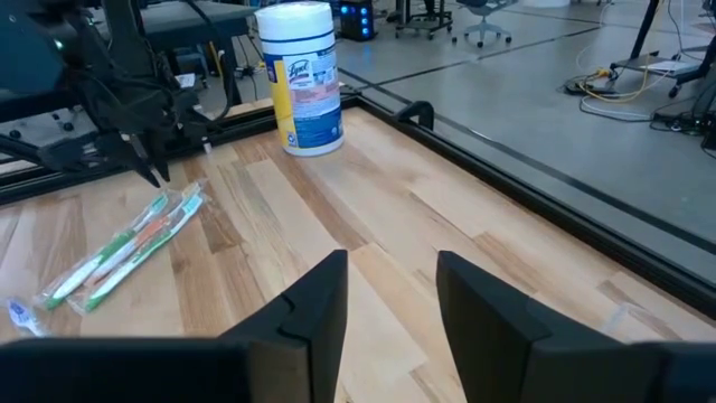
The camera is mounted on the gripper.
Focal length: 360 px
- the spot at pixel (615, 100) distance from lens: 2.81 m
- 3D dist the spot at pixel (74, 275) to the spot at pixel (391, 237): 0.36 m
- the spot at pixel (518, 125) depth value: 2.59 m
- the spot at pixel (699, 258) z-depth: 1.49 m
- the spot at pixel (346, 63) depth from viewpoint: 4.15 m
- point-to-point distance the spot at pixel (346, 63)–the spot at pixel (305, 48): 3.90 m
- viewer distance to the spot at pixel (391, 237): 0.42 m
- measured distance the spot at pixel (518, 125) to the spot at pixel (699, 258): 1.37 m
